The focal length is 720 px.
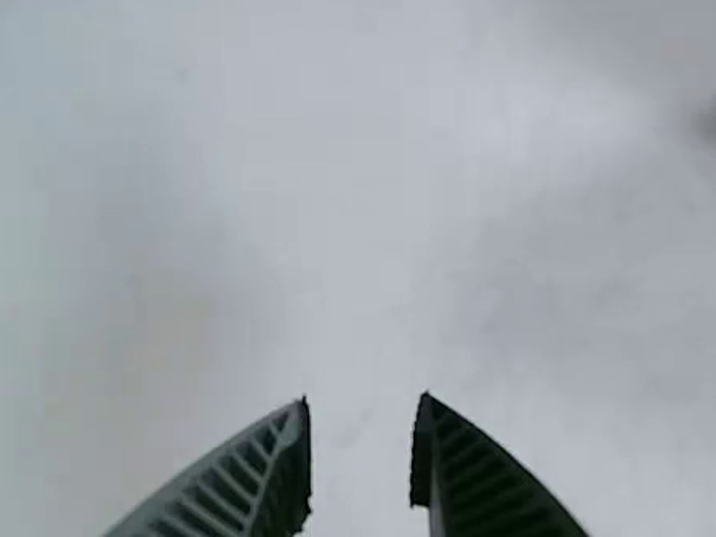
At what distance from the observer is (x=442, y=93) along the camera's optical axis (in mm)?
307

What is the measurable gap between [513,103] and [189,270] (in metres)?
0.155

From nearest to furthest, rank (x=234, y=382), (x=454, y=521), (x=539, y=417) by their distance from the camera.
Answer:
(x=454, y=521) → (x=539, y=417) → (x=234, y=382)

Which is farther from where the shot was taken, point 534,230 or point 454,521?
point 534,230

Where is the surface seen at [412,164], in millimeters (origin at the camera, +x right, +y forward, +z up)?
(23, 303, 43)

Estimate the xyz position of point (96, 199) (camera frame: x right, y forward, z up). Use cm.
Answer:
(-12.4, 34.4, 3.3)

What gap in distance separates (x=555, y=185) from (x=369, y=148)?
7.9 cm

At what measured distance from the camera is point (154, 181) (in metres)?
0.338

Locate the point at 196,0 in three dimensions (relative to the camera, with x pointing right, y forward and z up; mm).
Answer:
(-79, 358, 130)

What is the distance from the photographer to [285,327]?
0.300 m

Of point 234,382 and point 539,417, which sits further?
point 234,382

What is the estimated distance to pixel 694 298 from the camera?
0.258m

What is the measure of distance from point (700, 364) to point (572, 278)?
2.07 inches

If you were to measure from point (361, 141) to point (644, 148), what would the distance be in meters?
0.113

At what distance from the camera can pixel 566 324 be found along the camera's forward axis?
0.268m

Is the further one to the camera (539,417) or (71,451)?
(71,451)

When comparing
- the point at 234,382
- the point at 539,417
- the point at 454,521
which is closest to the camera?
the point at 454,521

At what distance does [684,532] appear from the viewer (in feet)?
0.787

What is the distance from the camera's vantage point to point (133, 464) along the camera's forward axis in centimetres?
30.3

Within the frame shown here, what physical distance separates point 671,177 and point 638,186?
0.012m

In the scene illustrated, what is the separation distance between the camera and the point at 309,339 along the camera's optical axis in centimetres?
29.6

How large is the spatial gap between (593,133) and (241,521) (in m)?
0.232

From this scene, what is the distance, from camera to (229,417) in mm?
296
